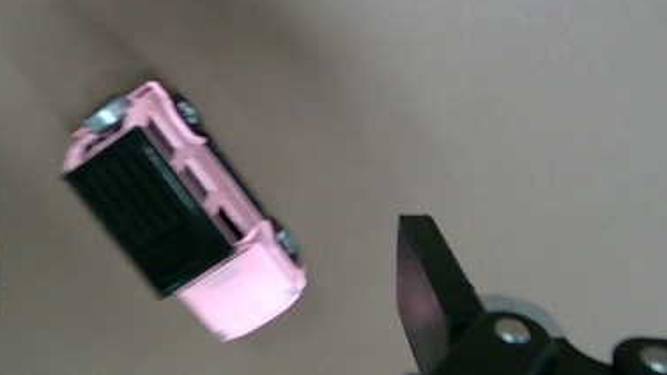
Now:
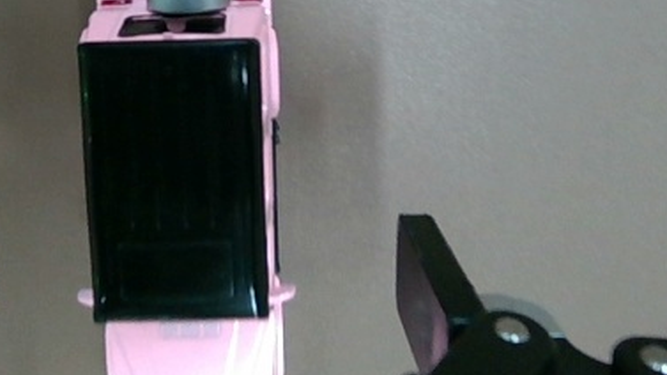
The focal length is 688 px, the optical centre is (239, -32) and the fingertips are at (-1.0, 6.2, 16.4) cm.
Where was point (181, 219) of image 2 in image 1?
[166, 228]
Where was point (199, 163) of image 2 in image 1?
[154, 199]
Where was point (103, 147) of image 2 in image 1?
[102, 218]
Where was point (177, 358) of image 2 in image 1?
[228, 292]
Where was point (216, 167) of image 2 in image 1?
[163, 195]
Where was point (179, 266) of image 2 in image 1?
[181, 249]
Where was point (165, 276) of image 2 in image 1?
[177, 257]
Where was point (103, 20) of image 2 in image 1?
[73, 151]
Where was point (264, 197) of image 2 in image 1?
[202, 193]
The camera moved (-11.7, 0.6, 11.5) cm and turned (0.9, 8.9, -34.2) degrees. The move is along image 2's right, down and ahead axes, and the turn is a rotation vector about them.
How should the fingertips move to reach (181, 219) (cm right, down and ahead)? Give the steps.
In image 1: (166, 228)
Lens distortion: small
With the camera's turn undone = (166, 228) rotated by (-0.9, -8.9, 34.2) degrees = (-85, 129)
Disparity in x = -85 - 181 = -266 px
Pixels from centre = -85 - 239 = -324 px
Depth = (focal length · move right - pixels from centre · move ahead) / disparity = (688 · (-11.7) - (-324) · 11.5) / (-266) = (-8049.6 - (-3726)) / (-266) = -4323.6 / (-266) = 16.3 cm
Right of the camera = (x - centre x) · depth / focal length = (181 - 239) · 16.3 / 688 = -1.4 cm
Down from the camera = (y - centre y) · depth / focal length = (219 - (-32)) · 16.3 / 688 = 5.9 cm
From the fingertips = (right, down, depth) - fingertips = (-1.4, 5.9, 16.3) - (-1.0, 6.2, 16.4) = (-0.4, -0.3, -0.1) cm
Between the fingers? yes
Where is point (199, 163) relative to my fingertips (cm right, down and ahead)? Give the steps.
In image 1: (154, 199)
Lens distortion: small
With the camera's turn undone = (154, 199) rotated by (-0.9, -8.9, 34.2) degrees = (-78, 97)
Disparity in x = -78 - 199 = -277 px
Pixels from centre = -78 - 239 = -317 px
Depth = (focal length · move right - pixels from centre · move ahead) / disparity = (688 · (-11.7) - (-317) · 11.5) / (-277) = (-8049.6 - (-3645.5)) / (-277) = -4404.1 / (-277) = 15.9 cm
Right of the camera = (x - centre x) · depth / focal length = (199 - 239) · 15.9 / 688 = -0.9 cm
Down from the camera = (y - centre y) · depth / focal length = (163 - (-32)) · 15.9 / 688 = 4.5 cm
From the fingertips = (right, down, depth) - fingertips = (-0.9, 4.5, 15.9) - (-1.0, 6.2, 16.4) = (0.1, -1.7, -0.5) cm
Between the fingers? maybe
